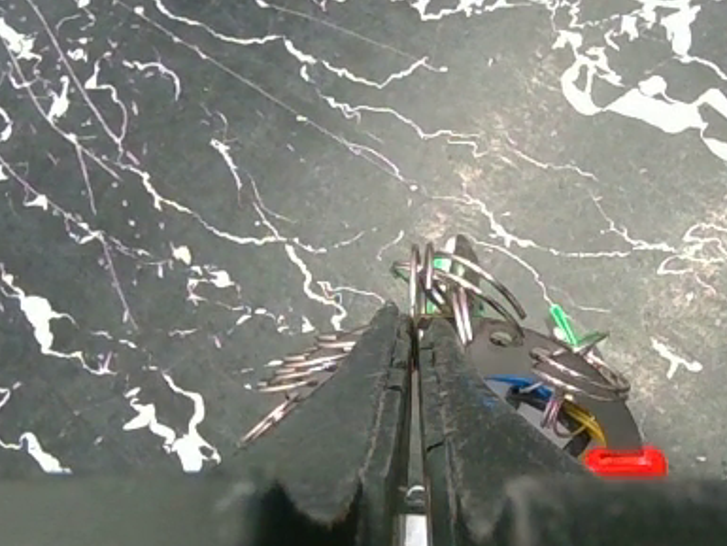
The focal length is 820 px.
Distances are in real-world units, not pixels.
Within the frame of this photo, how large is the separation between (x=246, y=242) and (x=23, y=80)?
15.9 cm

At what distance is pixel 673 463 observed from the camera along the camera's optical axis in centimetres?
22.8

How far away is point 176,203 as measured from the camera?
330 mm

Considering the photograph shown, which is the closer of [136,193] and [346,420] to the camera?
[346,420]

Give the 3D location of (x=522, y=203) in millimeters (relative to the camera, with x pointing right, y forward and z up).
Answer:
(53, 270, 24)

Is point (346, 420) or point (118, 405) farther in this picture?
point (118, 405)

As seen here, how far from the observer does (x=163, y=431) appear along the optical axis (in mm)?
299

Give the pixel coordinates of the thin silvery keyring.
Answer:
(473, 284)

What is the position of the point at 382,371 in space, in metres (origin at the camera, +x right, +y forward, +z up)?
(0.003, 0.109, -0.013)

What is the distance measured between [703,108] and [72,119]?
10.38 inches

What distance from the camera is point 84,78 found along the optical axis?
1.222 ft

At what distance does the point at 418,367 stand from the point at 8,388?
0.26 metres

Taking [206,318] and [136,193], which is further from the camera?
[136,193]

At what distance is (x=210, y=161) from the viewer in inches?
12.95

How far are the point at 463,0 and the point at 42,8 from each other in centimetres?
21.6

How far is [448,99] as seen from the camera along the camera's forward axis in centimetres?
29.4

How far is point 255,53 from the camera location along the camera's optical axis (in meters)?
0.34

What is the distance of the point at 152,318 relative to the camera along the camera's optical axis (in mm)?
317
